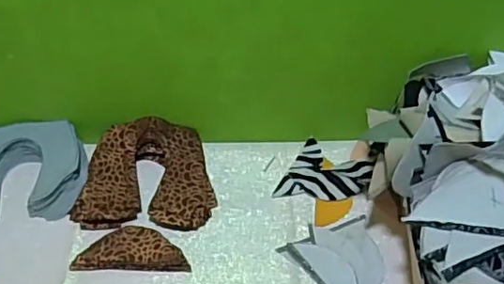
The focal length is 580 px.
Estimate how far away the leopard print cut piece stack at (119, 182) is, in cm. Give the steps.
Edge pixels: (74, 203), (217, 203)
Physical size ≈ 17.7 cm
Apparent size = 217 - 74 = 143 px
Depth = focal length · physical size / apparent size = 580 · 17.7 / 143 = 71.8 cm
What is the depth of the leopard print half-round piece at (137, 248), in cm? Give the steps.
Edge pixels: (69, 265), (190, 266)
Physical size ≈ 13.8 cm
Apparent size = √((190 - 69)² + (266 - 265)²) = 121 px
Depth = focal length · physical size / apparent size = 580 · 13.8 / 121 = 66.1 cm
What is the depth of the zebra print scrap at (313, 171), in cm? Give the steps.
Edge pixels: (281, 178), (371, 178)
Physical size ≈ 11.3 cm
Apparent size = 371 - 281 = 90 px
Depth = focal length · physical size / apparent size = 580 · 11.3 / 90 = 72.8 cm
